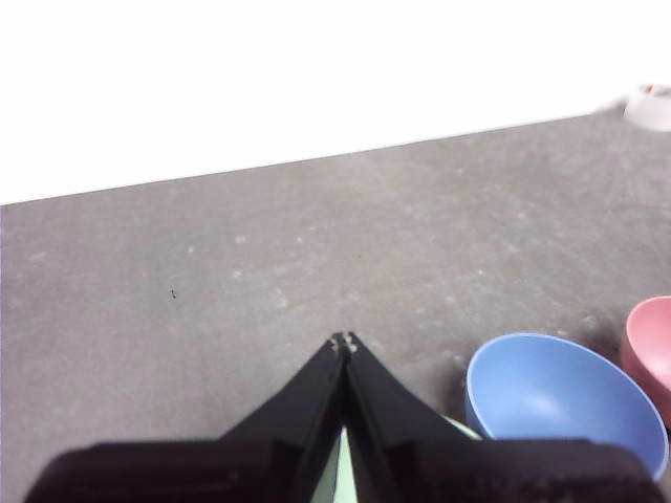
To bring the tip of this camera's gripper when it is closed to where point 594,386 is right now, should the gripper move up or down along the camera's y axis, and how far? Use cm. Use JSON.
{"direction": "down", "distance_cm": 8.9}

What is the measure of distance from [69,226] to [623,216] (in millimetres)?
812

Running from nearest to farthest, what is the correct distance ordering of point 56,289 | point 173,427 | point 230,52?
1. point 173,427
2. point 56,289
3. point 230,52

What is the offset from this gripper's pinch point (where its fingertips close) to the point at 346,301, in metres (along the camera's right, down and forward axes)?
(0.003, 0.030, 0.450)

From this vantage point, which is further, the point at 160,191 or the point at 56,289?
the point at 160,191

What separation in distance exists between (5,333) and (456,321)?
19.77 inches

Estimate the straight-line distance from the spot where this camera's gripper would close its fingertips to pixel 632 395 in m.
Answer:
0.374

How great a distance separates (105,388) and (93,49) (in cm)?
45.0

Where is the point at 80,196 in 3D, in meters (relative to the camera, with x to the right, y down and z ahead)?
(-0.412, -0.087, 0.749)

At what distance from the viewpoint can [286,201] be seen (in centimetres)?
74.6

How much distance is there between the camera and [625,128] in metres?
0.967

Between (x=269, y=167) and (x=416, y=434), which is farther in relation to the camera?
(x=269, y=167)

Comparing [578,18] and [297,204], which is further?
[578,18]

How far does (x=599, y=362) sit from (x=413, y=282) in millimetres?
234

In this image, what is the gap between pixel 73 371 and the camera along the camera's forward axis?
19.14 inches

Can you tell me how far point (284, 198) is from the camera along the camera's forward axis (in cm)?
75.4

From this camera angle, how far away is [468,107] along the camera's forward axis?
35.67 inches

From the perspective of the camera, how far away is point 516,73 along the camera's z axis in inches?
35.32

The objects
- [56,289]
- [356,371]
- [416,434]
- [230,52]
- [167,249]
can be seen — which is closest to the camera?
[416,434]

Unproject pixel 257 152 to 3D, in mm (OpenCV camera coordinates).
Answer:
(-147, -171, 816)

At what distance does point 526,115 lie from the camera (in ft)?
3.176

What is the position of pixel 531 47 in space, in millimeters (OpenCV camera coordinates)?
(342, -374, 873)

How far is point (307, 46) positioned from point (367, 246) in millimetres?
330

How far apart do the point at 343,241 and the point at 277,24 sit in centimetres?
33.5

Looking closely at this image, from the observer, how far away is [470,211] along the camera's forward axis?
0.730 metres

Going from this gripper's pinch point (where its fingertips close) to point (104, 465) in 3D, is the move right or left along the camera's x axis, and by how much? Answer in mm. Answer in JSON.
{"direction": "left", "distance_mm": 28}

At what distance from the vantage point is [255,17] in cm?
68.5
